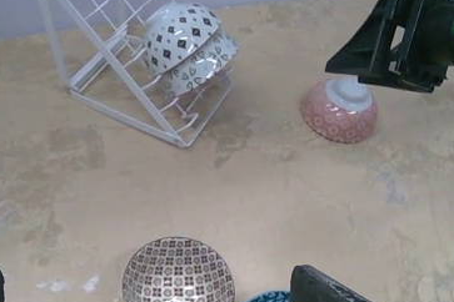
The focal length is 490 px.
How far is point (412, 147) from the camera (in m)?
0.724
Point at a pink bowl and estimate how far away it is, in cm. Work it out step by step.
Location: (339, 106)
Opposite edges: (300, 110), (377, 110)
Size in pixels = 377 - 300 = 77 px
True size ~ 10.8 cm
Distance from the camera = focal length * true size / size in pixels = 490 * 10.8 / 77 = 68.7 cm
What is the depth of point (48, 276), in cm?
55.1
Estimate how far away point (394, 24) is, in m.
0.468
